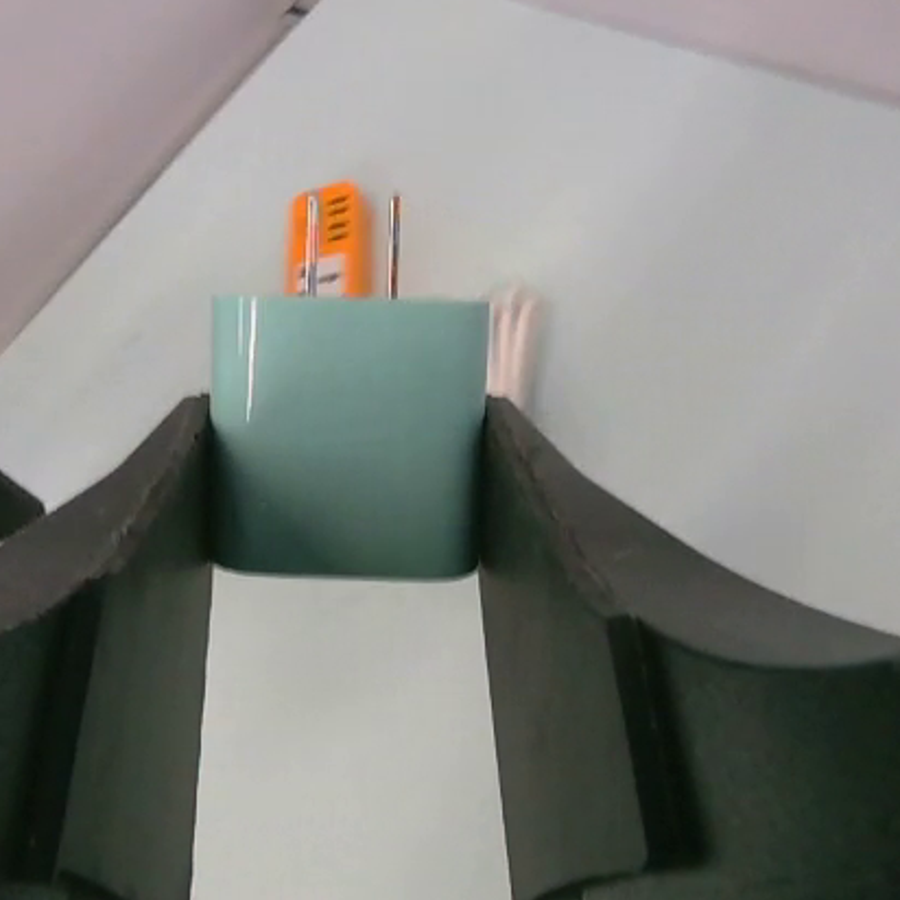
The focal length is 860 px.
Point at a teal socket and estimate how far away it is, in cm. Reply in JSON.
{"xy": [348, 400], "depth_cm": 12.6}
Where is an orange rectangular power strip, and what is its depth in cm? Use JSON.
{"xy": [344, 219], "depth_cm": 57.0}
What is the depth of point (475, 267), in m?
0.584
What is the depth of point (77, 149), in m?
0.673
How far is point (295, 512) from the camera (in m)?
0.125
